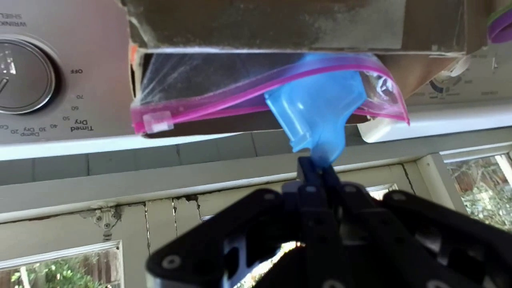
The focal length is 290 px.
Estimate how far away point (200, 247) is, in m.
0.091
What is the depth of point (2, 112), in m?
0.282
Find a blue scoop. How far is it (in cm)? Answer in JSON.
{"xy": [313, 103], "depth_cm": 15.5}
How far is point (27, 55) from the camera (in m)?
0.268
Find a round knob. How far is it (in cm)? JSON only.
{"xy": [27, 73], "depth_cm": 26.9}
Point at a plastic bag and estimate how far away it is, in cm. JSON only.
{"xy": [200, 86], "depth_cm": 16.8}
